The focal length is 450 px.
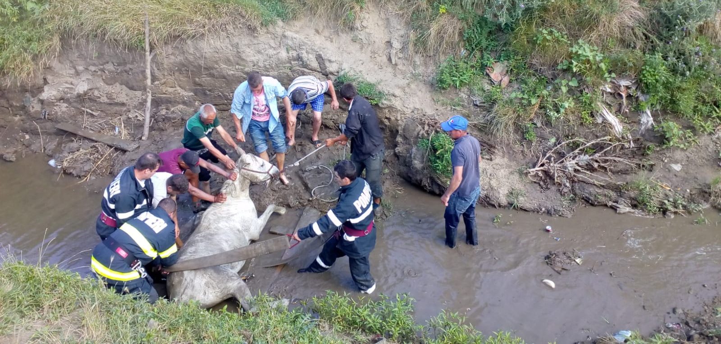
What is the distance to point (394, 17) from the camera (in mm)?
8312

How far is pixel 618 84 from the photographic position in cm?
712

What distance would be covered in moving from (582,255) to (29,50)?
1032cm

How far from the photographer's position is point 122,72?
877 centimetres

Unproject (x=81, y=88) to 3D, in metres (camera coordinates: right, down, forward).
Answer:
(-5.52, -1.66, 8.80)

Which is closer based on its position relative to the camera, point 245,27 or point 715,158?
point 715,158

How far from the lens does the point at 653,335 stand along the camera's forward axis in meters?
4.62

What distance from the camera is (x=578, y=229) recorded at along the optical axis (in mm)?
6125

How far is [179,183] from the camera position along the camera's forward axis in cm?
522

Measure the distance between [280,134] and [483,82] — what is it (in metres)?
3.52

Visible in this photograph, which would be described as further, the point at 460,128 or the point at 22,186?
the point at 22,186

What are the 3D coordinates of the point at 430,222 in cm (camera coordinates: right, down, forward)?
(103, 74, 652)

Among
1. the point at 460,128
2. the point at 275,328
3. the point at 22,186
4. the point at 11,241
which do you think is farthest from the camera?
the point at 22,186

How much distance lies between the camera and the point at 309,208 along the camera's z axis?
22.2 ft

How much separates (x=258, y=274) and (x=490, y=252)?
3.02 meters

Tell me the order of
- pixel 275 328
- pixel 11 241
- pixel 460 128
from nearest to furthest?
1. pixel 275 328
2. pixel 460 128
3. pixel 11 241

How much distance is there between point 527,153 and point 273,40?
4.99m

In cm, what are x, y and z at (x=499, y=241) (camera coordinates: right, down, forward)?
(187, 94, 602)

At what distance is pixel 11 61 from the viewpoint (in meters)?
8.62

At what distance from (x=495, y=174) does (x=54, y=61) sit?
28.6ft

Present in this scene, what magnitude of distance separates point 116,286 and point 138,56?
5.67 metres

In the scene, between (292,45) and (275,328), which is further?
(292,45)

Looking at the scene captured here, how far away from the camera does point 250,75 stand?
6.25m
